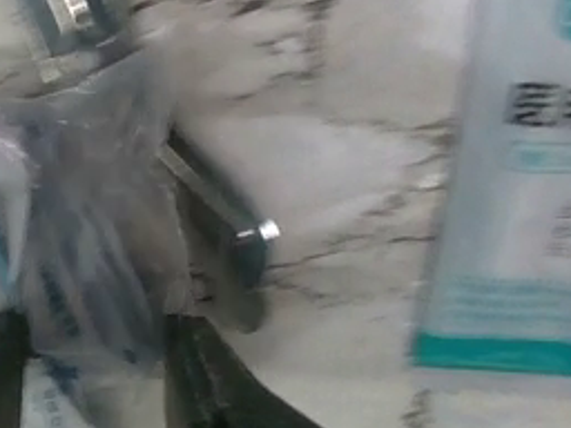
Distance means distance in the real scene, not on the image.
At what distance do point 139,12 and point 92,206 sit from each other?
0.105 feet

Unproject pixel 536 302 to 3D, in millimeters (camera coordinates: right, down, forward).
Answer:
(42, 15, 158)

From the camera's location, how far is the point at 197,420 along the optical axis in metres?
0.10

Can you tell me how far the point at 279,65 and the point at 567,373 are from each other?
0.08 meters

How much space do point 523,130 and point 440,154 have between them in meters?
0.01

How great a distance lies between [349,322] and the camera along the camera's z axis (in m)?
0.16

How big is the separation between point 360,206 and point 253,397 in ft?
0.18

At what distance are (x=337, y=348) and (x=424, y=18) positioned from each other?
0.196 feet

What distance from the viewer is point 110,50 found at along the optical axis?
0.441 feet

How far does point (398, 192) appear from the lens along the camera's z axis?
150 millimetres

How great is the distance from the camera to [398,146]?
5.77 inches

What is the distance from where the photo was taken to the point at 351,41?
0.455 feet

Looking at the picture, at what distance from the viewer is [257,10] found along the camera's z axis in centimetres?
13.5

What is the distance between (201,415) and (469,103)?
7.1cm

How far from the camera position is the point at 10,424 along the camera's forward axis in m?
0.12

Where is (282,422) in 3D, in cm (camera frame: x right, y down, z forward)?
(-0.1, 2.3, 9.6)

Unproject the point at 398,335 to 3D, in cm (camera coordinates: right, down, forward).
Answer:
(1.9, 2.2, 16.1)

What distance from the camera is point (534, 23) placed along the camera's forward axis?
138 mm
